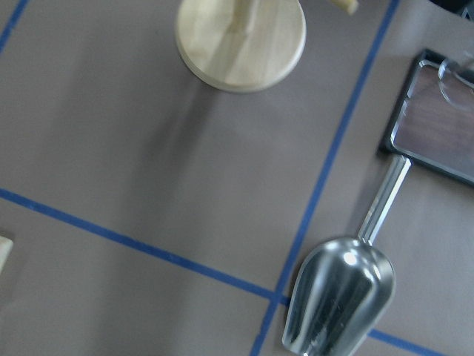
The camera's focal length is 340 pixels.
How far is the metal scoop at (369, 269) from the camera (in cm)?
34.9
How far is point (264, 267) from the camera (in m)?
0.38
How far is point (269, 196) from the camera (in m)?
0.39
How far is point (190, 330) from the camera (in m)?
0.37
